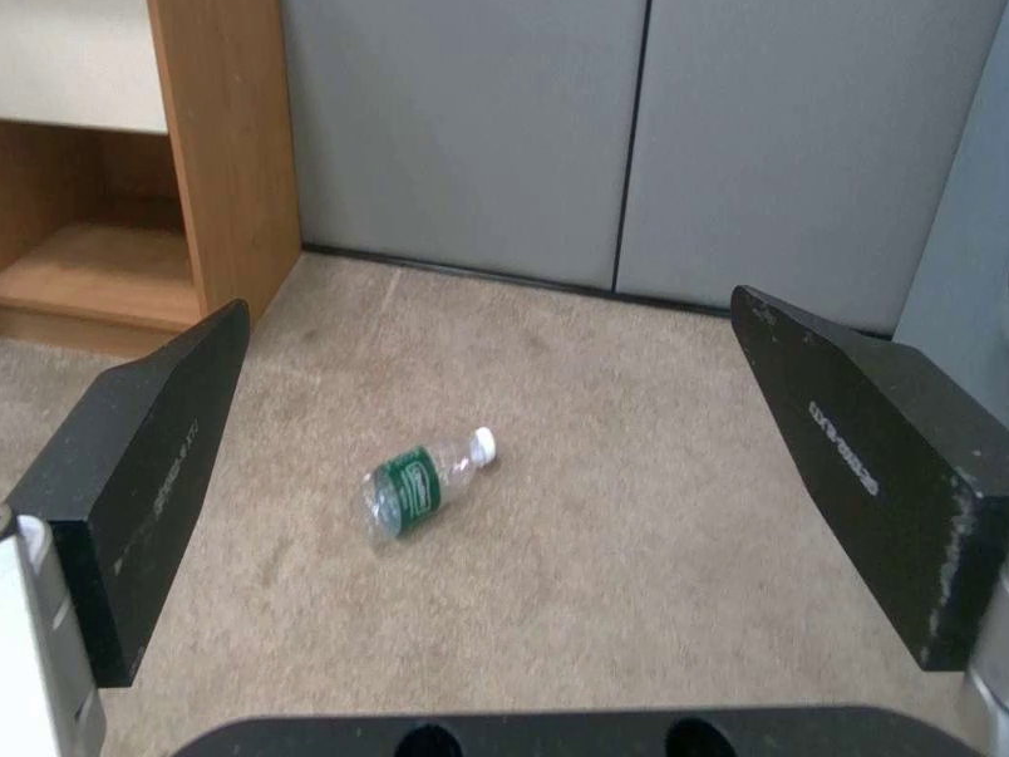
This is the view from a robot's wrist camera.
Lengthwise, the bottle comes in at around 17.4 cm.
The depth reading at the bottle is 66.3 cm.
